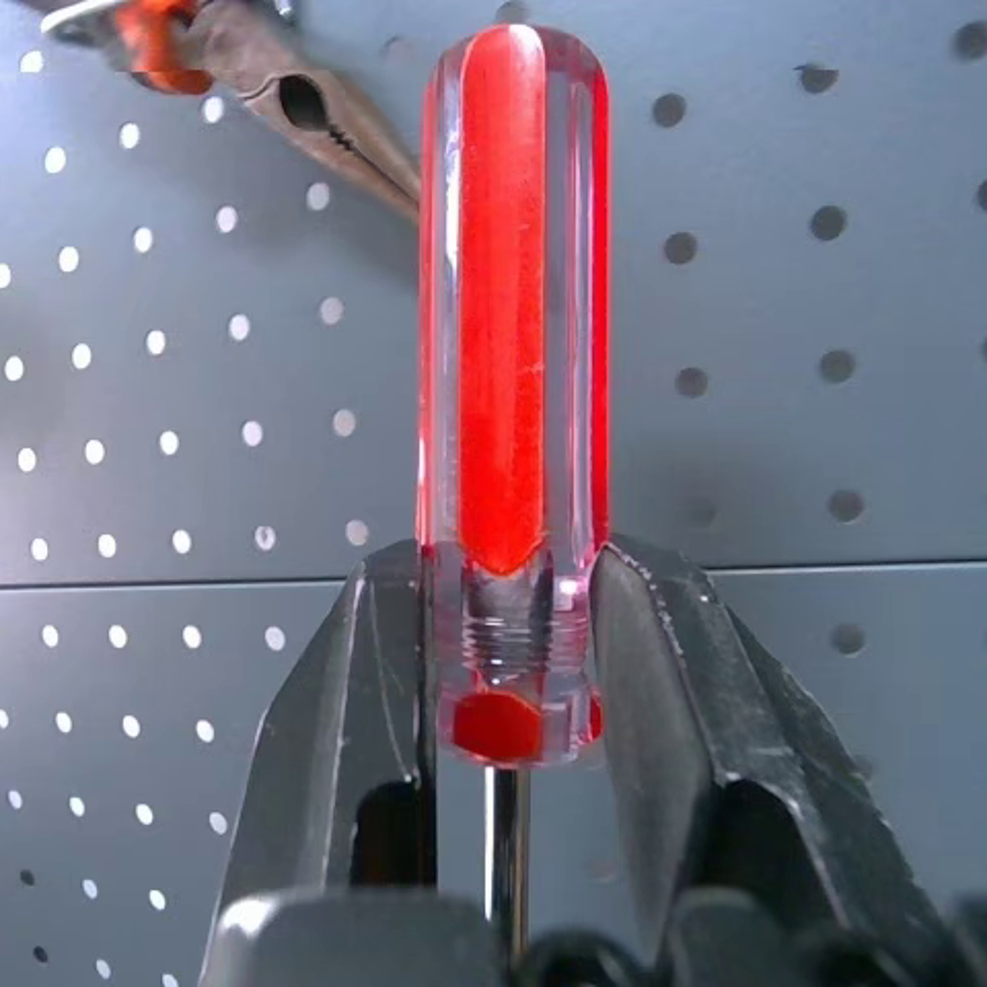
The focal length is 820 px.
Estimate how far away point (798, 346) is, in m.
0.168
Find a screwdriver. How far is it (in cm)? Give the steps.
Pixel: (515, 142)
Opposite edges: (418, 489), (607, 490)
Size in the image = √((607 − 418)² + (490 − 489)²) = 189 px
Actual size ≈ 2.4 cm
Distance = focal length × actual size / size in the image = 820 × 2.4 / 189 = 10.4 cm
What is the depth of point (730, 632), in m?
0.076
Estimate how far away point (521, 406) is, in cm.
9.8
